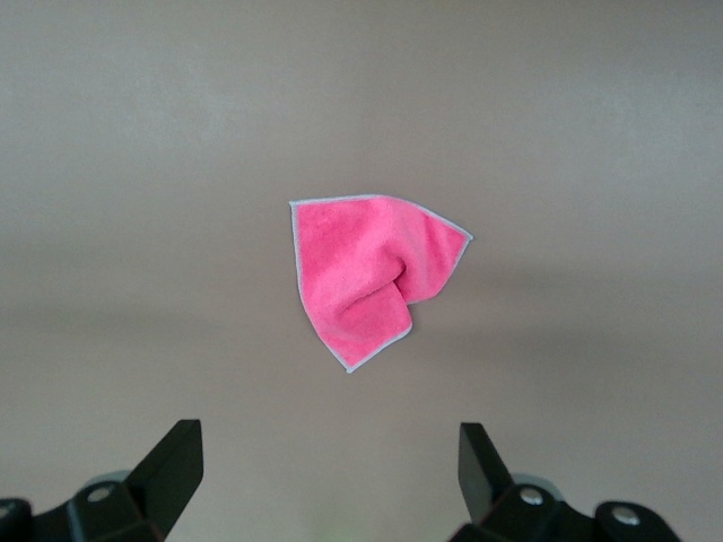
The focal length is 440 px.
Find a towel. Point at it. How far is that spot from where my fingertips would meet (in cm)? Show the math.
Where the fingertips would meet: at (335, 431), depth ~ 16.4 cm
Towel: at (375, 254), depth ~ 52.2 cm
Forward = object depth - fingertip depth = 52.2 - 16.4 = 35.8 cm
Right of the fingertips ~ 2.4 cm
Down from the fingertips ~ -8.1 cm
Total distance = sqrt(forward**2 + right**2 + down**2) = sqrt(35.8**2 + 2.4**2 + (-8.1)**2) = 36.8 cm
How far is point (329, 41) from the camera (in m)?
0.484
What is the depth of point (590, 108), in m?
0.495
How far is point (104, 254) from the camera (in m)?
0.538
